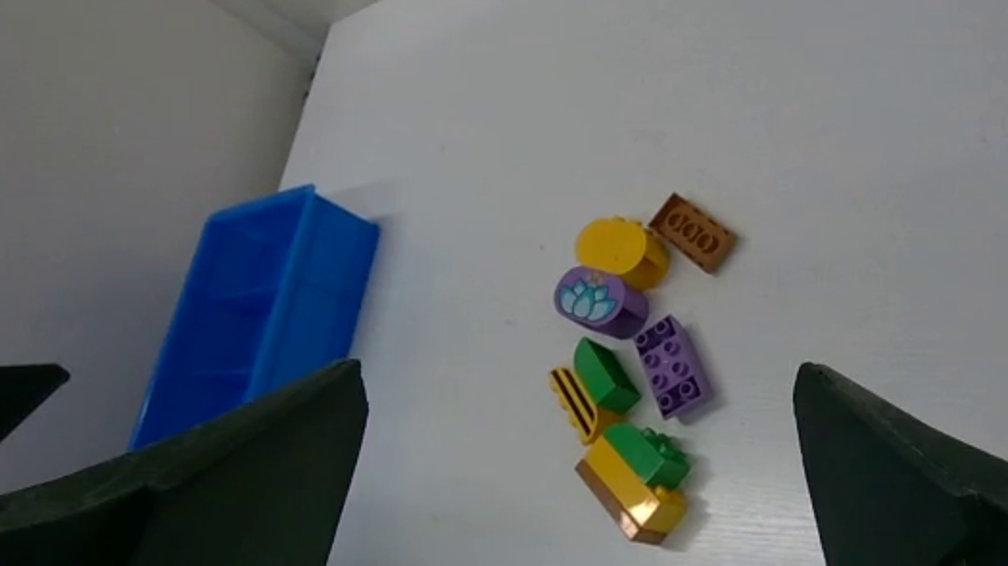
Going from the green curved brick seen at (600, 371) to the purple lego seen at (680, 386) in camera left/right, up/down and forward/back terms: 0.050 m to the right, 0.006 m down and 0.028 m back.
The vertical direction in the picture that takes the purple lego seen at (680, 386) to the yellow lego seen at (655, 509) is down.
